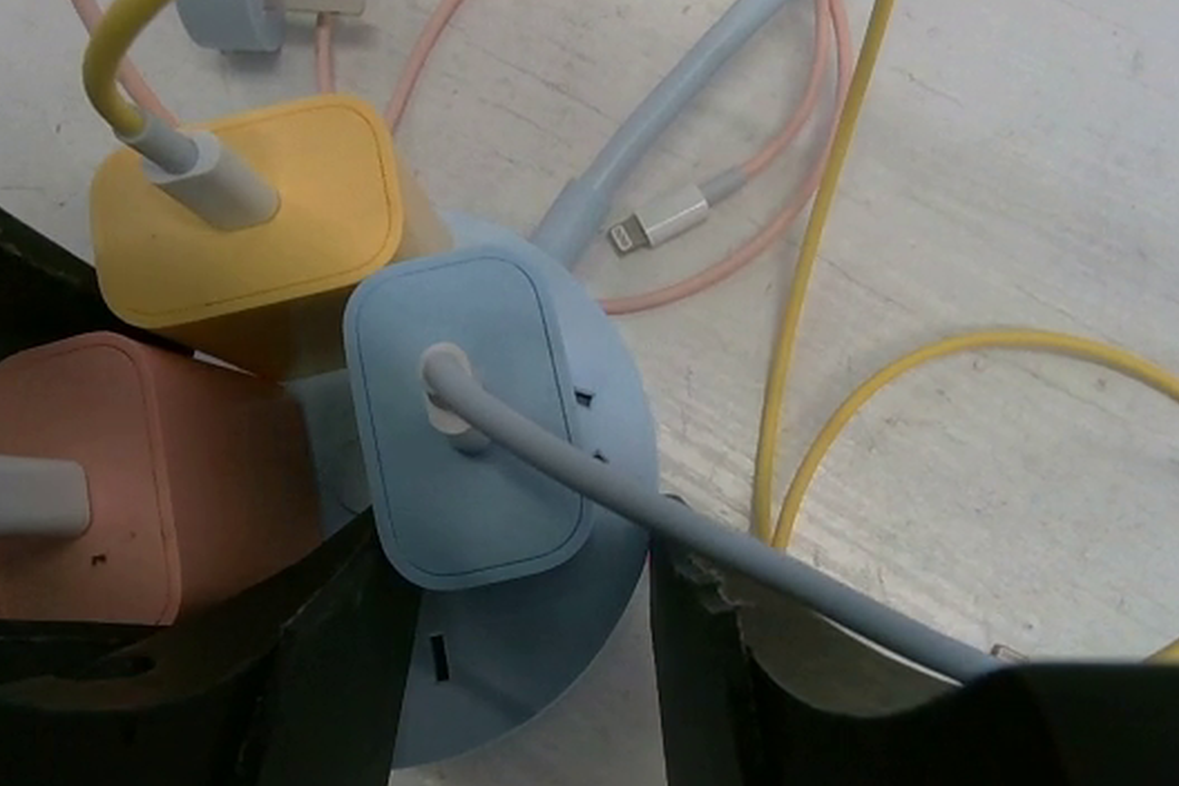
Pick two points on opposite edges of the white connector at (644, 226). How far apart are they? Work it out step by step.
Physical span ≈ 2.3 cm
Endpoints: (609, 243), (707, 198)
Apparent span = √((707 - 609)² + (243 - 198)²) = 108 px
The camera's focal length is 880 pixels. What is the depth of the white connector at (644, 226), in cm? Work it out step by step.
Depth = focal length · physical span / apparent span = 880 · 2.3 / 108 = 18.7 cm
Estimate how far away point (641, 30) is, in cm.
19.0
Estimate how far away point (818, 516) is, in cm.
17.4
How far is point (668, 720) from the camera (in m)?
0.126
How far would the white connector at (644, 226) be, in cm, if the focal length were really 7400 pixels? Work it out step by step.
Depth = focal length · physical span / apparent span = 7400 · 2.3 / 108 = 157.6 cm
